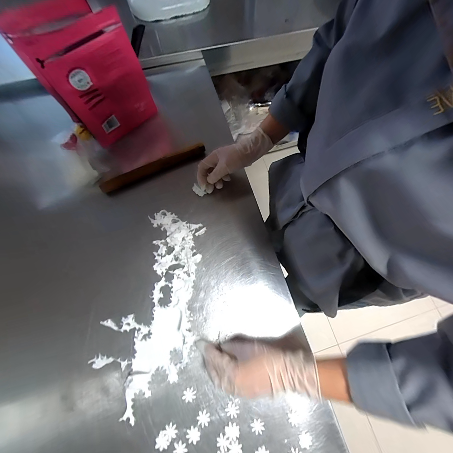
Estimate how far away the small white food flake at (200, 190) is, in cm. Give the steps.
Edges: (193, 184), (206, 194)
Actual size ≈ 3.4 cm
Size in pixels = √((206 − 193)² + (194 − 184)²) = 16 px
Focal length ≈ 220 px
Depth = focal length × actual size / size in pixels = 220 × 3.4 / 16 = 46.8 cm
